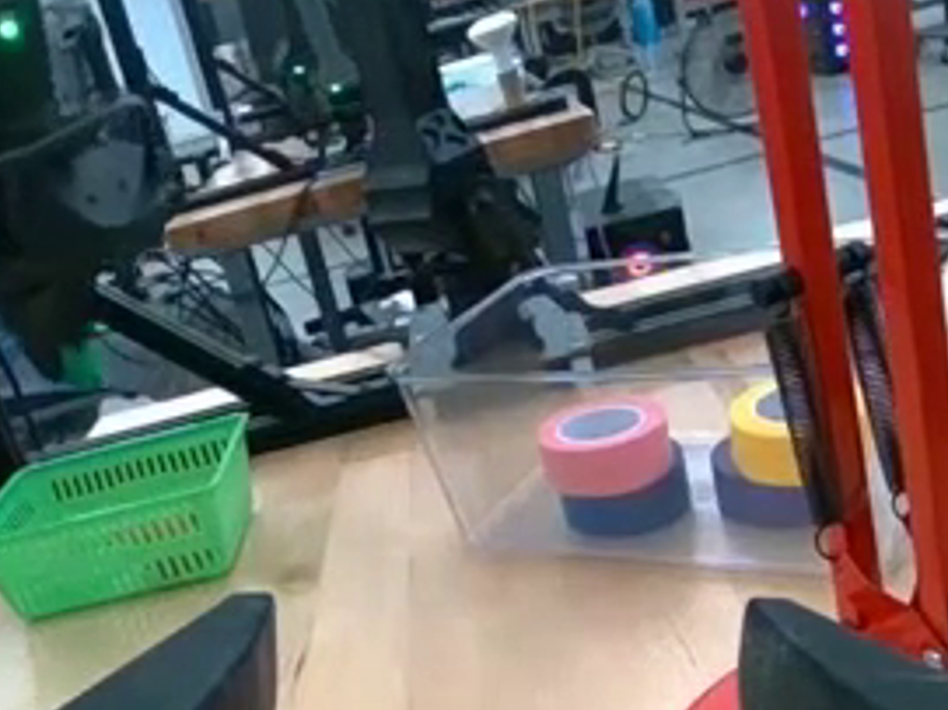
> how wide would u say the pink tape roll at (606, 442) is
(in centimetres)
~5.6 cm
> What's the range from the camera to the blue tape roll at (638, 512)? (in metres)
~0.495 m
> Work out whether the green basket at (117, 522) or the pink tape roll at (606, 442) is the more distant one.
The green basket
